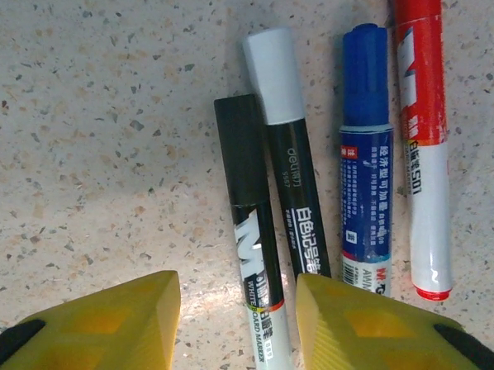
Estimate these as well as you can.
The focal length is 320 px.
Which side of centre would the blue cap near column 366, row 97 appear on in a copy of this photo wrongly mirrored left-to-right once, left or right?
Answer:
Left
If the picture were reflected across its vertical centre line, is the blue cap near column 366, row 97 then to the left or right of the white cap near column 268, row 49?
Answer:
Left
